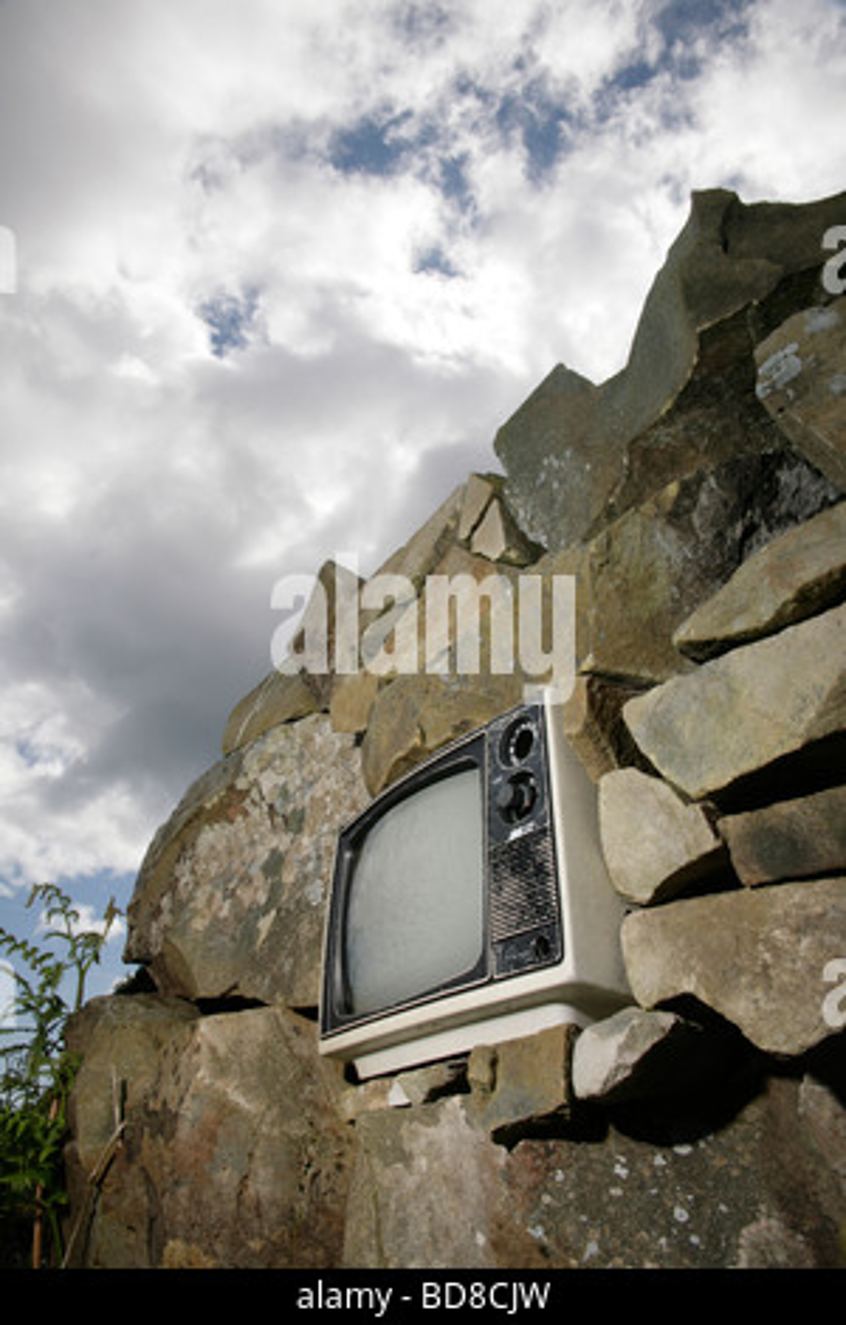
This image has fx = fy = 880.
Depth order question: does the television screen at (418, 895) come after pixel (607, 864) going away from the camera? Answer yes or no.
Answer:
Yes.
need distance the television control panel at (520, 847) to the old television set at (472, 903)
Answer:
3.8in.
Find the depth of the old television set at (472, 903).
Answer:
34.8in.
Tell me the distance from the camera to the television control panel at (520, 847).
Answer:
32.7in.
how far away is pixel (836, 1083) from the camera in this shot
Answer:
26.6in.
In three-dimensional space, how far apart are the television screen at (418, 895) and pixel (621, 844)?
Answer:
10.9in.
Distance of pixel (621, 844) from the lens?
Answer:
31.0in.
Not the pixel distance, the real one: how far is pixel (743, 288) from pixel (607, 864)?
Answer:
22.8in.
